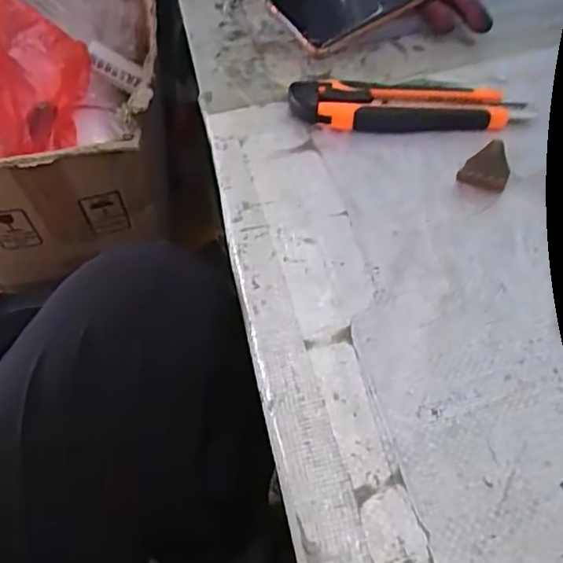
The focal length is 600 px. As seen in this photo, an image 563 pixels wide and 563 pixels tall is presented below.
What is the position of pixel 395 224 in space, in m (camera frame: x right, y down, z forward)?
(0.066, -0.033, 0.351)

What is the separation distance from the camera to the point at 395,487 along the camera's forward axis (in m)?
0.26

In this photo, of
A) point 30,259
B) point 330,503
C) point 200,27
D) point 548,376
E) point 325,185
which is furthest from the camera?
point 30,259

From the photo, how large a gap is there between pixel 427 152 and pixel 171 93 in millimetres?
423

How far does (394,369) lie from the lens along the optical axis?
11.69 inches

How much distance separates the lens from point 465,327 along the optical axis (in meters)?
0.31

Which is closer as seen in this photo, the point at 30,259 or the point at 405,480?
the point at 405,480

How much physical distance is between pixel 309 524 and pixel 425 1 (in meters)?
0.37

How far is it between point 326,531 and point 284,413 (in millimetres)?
55

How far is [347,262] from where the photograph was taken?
33.5 centimetres

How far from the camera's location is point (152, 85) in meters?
0.56

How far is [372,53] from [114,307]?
0.27 m

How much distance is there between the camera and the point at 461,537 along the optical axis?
25.2cm

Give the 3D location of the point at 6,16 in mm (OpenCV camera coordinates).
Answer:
(-310, -299, 680)

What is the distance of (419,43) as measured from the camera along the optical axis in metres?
0.45

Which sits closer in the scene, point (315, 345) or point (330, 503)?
point (330, 503)

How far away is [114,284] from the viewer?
1.092ft

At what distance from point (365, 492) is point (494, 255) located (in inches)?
6.09

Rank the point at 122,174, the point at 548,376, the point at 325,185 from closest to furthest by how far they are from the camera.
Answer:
the point at 548,376 → the point at 325,185 → the point at 122,174

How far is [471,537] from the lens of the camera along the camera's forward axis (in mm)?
252

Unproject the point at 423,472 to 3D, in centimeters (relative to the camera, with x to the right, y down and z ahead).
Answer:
(6.3, 8.5, 26.7)

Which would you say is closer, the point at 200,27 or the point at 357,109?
the point at 357,109

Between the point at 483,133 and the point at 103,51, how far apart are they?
21.30 inches
